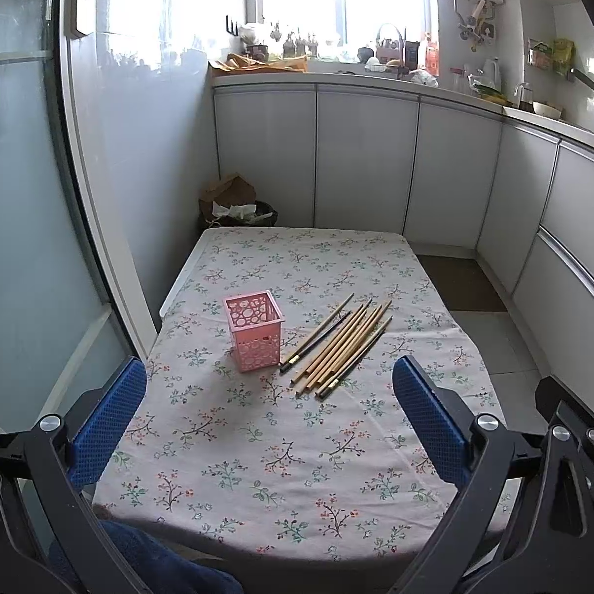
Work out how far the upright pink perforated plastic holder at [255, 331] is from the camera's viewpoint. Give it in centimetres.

42.2 cm, roughly.

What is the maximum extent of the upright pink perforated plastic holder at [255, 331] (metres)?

I'd put the upright pink perforated plastic holder at [255, 331] at 0.120 m.

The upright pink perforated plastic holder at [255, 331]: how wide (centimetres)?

Looks like 7.2 cm.

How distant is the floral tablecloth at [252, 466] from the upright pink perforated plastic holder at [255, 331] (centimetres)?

approx 18.8 cm

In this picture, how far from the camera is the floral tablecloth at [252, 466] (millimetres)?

About 334 mm from the camera.

